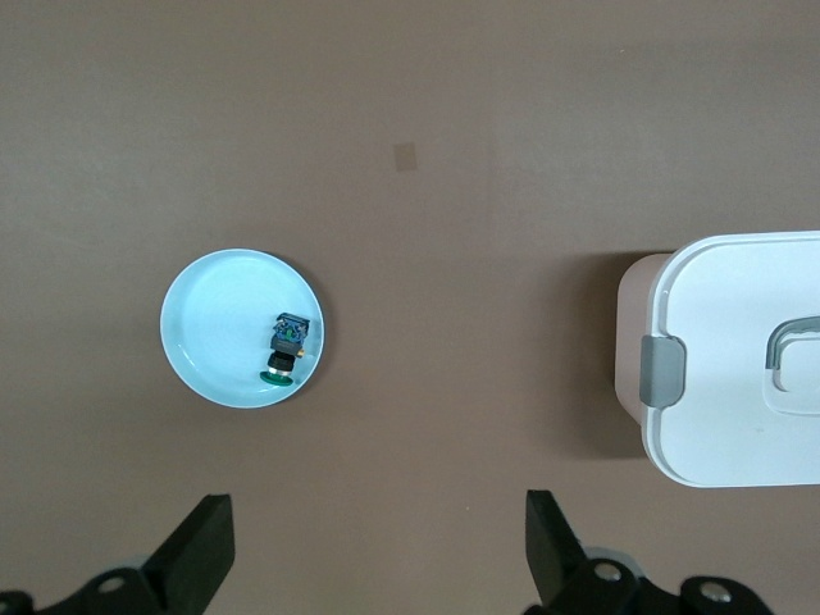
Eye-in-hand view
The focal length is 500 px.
Query: Quick check: width of the light blue plate at x=206, y=333?
[A] 0.19 metres
[B] 0.27 metres
Result: [A]
Query: The light blue plate at x=206, y=333 and the white lidded box at x=729, y=360: which one is nearer to the camera?
[A] the white lidded box
[B] the light blue plate
Result: [A]
